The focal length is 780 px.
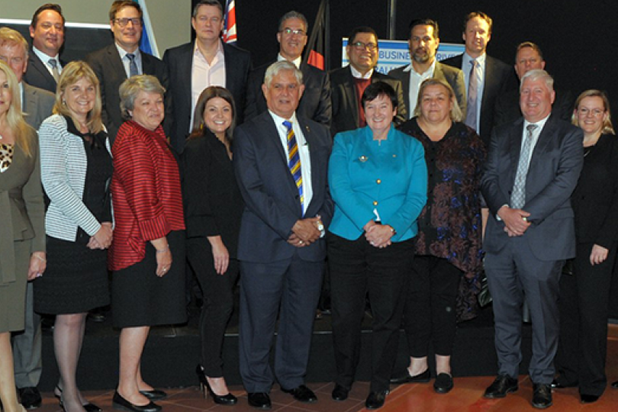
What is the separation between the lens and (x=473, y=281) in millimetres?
4571

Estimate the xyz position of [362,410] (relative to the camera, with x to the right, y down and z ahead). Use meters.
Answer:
(0.29, 1.11, 4.21)

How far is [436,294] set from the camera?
4531 millimetres

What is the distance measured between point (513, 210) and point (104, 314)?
258 cm

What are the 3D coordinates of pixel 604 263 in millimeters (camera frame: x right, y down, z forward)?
(1705, 333, 4503)

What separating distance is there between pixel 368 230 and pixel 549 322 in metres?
1.20

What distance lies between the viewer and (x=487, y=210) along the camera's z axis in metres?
4.89

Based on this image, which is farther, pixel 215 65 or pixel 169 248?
pixel 215 65

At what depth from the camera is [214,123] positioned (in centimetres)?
414

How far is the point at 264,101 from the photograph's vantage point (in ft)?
16.5

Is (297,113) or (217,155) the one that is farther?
(297,113)

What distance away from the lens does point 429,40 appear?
524cm

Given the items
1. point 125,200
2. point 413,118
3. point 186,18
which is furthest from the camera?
point 186,18

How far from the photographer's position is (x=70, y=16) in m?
7.41

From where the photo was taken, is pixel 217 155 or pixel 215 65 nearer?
pixel 217 155

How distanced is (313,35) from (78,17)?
2.35 meters

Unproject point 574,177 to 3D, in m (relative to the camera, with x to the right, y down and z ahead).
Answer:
(1.45, -0.16, 4.26)

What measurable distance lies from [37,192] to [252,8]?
5.29m

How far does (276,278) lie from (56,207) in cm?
120

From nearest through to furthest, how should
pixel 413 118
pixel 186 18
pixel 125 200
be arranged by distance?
pixel 125 200
pixel 413 118
pixel 186 18

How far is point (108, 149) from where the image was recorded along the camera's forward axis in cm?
395

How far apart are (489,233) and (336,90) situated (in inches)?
57.2

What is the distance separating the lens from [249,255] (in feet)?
13.5
